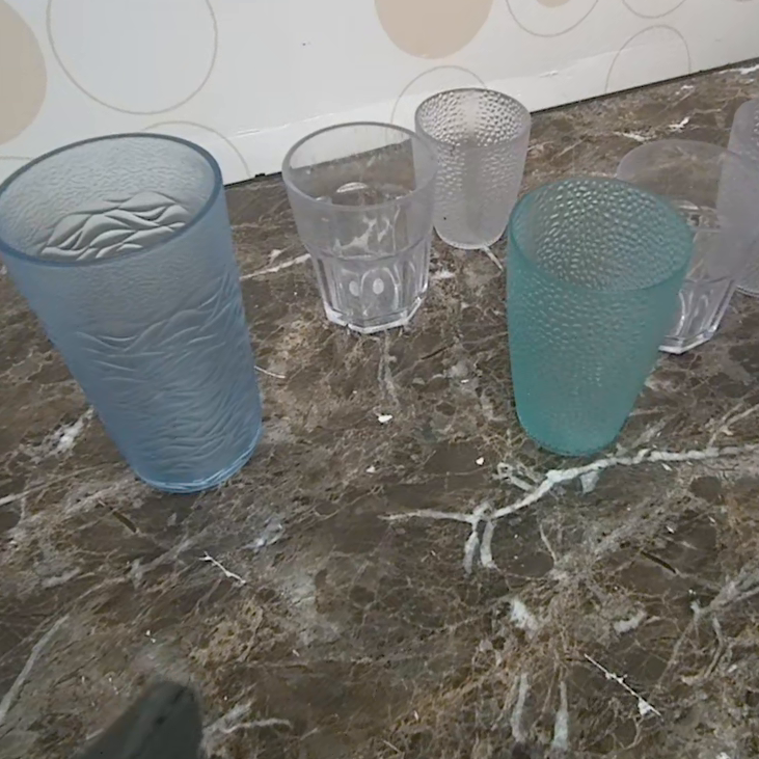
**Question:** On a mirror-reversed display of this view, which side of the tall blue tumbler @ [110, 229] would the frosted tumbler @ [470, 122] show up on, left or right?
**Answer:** left

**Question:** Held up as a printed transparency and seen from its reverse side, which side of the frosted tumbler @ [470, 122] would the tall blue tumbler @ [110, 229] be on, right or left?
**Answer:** right

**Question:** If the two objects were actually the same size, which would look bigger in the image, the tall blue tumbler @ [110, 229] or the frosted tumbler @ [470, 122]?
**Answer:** the tall blue tumbler

